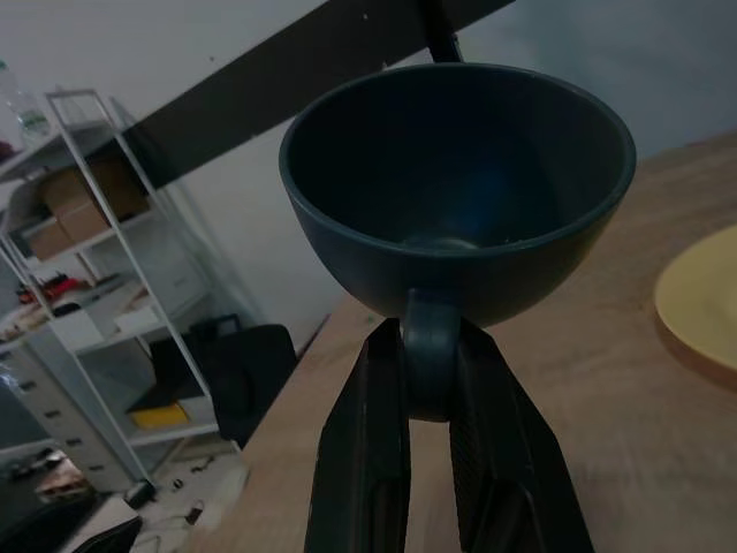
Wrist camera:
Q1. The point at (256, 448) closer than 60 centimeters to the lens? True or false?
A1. True.

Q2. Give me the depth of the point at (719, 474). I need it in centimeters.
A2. 20.9 centimeters.

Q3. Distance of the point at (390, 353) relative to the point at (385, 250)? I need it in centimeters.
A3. 2.0 centimeters.

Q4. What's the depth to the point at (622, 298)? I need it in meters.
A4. 0.360 meters.

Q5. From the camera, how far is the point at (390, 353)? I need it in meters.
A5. 0.088 meters.

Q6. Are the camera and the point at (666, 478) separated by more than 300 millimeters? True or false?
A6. False.

